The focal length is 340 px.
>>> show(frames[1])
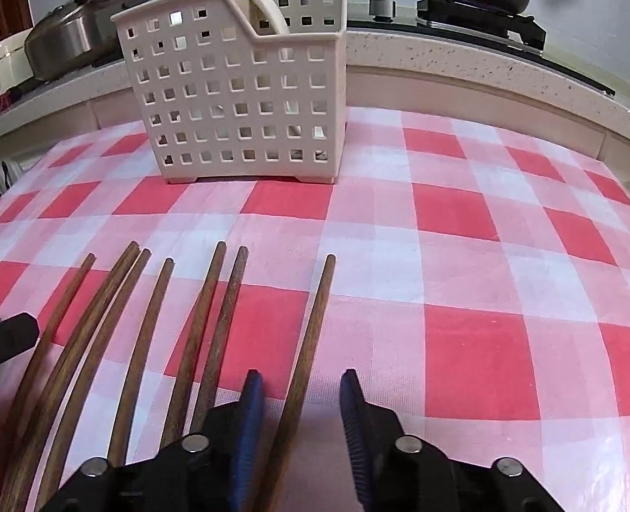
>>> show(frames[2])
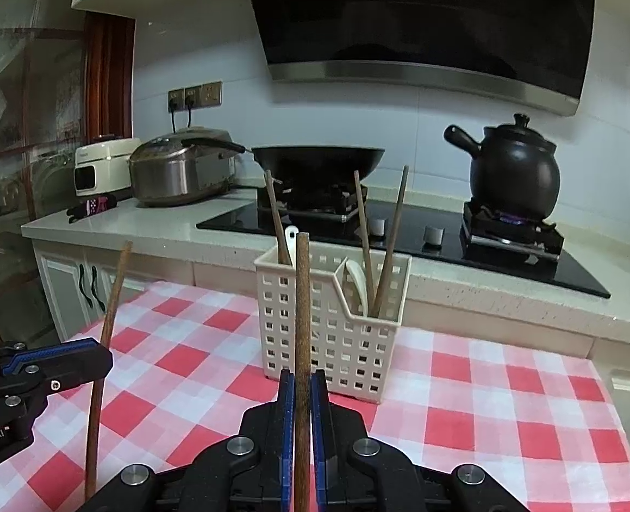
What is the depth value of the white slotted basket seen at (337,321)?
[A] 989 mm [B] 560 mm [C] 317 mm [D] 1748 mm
C
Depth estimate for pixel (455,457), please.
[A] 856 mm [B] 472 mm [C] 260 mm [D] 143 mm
C
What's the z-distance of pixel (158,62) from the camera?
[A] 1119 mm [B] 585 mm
A
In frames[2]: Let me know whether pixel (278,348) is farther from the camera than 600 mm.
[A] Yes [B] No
B
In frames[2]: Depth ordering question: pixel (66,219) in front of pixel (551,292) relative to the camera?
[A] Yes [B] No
B
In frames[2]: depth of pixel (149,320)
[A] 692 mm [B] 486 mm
B
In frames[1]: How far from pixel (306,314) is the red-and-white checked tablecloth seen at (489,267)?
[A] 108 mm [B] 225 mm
A
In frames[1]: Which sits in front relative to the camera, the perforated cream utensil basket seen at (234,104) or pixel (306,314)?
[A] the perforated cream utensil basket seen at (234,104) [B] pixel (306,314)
B
